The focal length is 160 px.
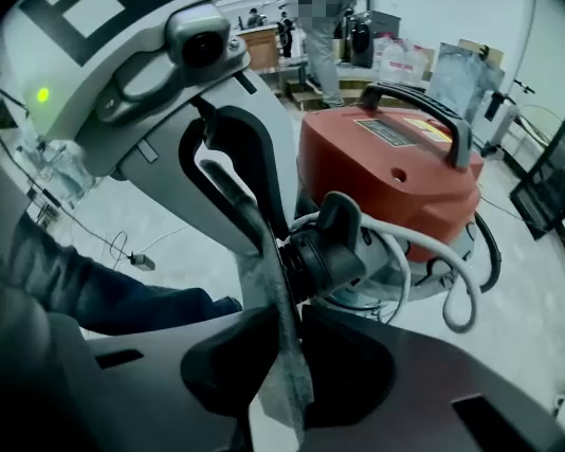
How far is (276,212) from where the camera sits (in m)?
0.121

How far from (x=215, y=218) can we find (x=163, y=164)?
5.0 cm

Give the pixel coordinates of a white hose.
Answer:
(470, 282)

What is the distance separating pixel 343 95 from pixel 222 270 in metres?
1.707

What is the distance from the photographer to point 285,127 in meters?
0.108

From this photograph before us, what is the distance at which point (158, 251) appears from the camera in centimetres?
64.0

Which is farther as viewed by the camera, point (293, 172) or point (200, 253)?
point (200, 253)

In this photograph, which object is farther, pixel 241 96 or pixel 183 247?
pixel 183 247

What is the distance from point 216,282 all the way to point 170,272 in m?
0.228

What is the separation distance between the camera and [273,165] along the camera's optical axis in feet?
0.364

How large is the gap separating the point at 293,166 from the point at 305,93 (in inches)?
68.65

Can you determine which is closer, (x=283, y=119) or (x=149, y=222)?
(x=283, y=119)

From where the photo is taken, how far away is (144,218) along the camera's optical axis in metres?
0.771

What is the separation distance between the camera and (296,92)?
1350mm

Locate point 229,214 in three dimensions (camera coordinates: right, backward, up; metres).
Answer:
(-0.037, -0.109, 0.008)

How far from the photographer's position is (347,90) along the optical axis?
1271 mm

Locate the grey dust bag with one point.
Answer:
[260,275]

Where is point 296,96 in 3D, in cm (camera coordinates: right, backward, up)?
(12.2, -126.9, 122.8)

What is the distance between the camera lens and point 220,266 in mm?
567

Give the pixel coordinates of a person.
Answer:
(324, 19)
